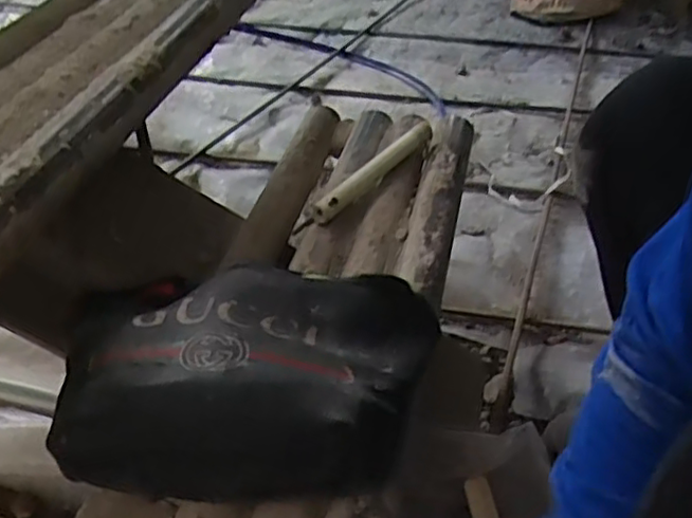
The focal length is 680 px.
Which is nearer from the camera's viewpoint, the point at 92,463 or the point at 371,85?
the point at 92,463

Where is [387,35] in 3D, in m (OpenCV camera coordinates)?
(0.092, -0.490, 1.501)

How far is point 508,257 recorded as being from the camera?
0.978m

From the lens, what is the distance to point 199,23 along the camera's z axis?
0.636 m

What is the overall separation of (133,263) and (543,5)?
111.9cm

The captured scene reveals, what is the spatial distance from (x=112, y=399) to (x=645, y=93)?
1.408 ft

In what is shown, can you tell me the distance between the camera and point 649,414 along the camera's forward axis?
1.280ft

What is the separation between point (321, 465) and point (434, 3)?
4.204 feet

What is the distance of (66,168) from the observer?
1.574ft

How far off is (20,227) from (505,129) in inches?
36.34

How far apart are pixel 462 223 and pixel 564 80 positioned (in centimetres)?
47.9

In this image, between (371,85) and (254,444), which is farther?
(371,85)

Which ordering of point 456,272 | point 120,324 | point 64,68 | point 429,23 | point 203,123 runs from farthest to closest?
point 429,23, point 203,123, point 456,272, point 64,68, point 120,324

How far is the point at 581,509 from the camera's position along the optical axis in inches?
16.69

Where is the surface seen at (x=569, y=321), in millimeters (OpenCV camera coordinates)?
(290, 82, 888)

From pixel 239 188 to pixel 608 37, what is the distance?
792mm

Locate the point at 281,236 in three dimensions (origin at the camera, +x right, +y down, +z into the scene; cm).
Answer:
(-6.8, -2.4, 72.3)

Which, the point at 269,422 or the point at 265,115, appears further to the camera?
the point at 265,115

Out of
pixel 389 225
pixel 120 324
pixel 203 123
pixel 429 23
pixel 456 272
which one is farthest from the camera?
pixel 429 23

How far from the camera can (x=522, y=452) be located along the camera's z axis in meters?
0.697

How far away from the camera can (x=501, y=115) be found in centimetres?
122.7

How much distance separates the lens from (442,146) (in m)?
0.744

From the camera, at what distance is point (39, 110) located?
1.712 feet
